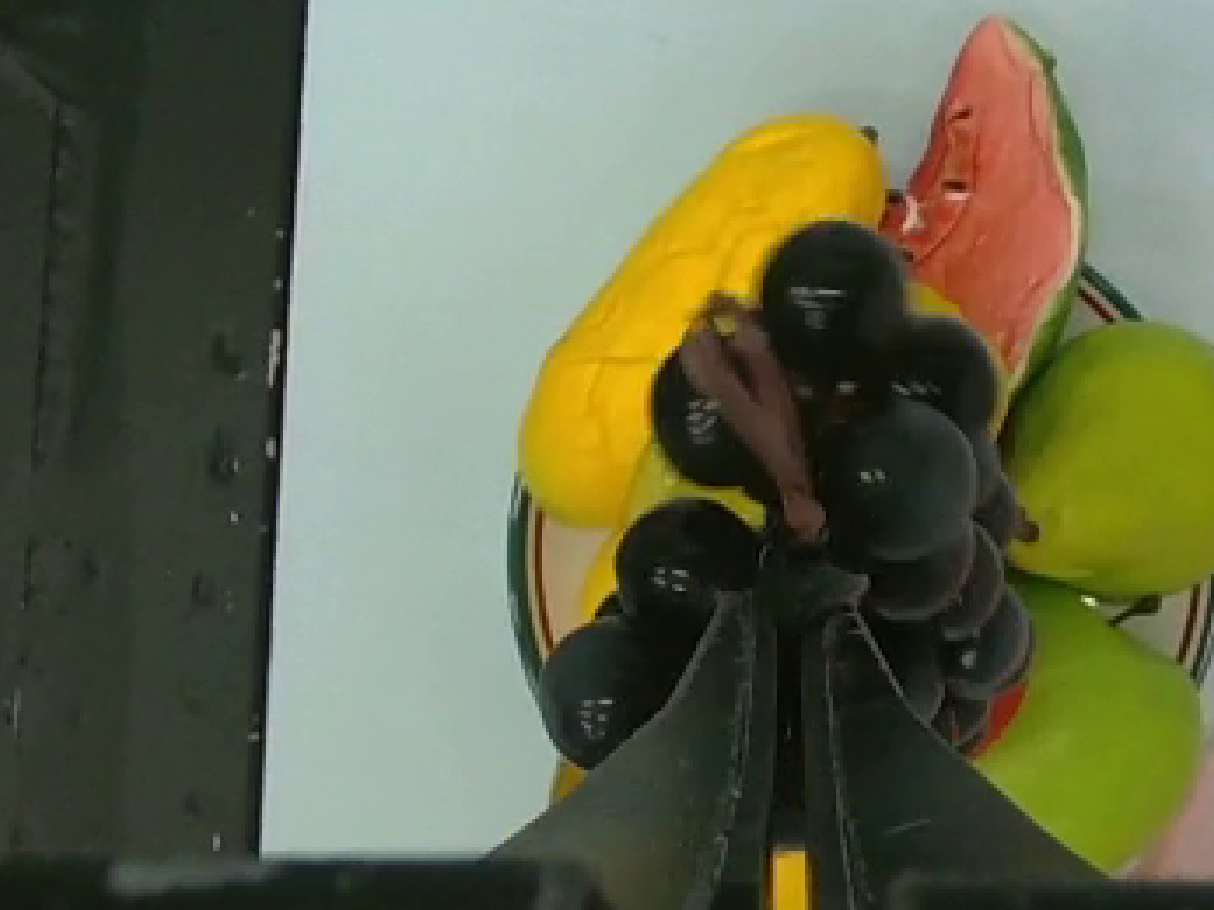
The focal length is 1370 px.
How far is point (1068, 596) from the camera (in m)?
0.340
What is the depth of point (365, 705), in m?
0.373
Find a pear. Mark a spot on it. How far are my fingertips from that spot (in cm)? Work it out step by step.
Where the fingertips would meet: at (795, 623), depth ≈ 14.9 cm
Pear: at (1145, 456), depth ≈ 32.5 cm
Ahead = object depth - fingertip depth = 32.5 - 14.9 = 17.6 cm
Right of the fingertips ≈ 8.2 cm
Down from the fingertips ≈ -2.0 cm
Total distance = sqrt(ahead^2 + right^2 + down^2) = sqrt(17.6^2 + 8.2^2 + (-2.0)^2) = 19.5 cm
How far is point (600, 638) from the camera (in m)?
0.157
